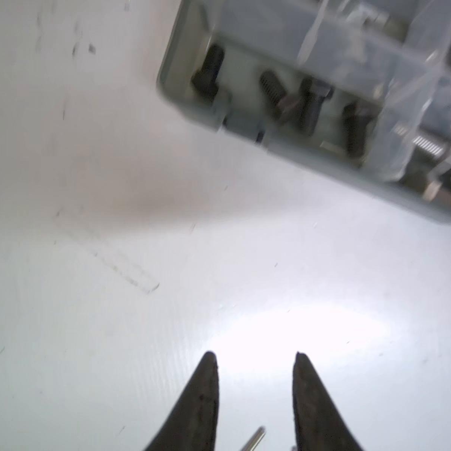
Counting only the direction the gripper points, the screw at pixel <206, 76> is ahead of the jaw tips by 5.3 inches.
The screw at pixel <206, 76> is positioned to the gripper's left.
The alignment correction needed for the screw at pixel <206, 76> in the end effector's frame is 1.3 inches to the left and 3.8 inches up.
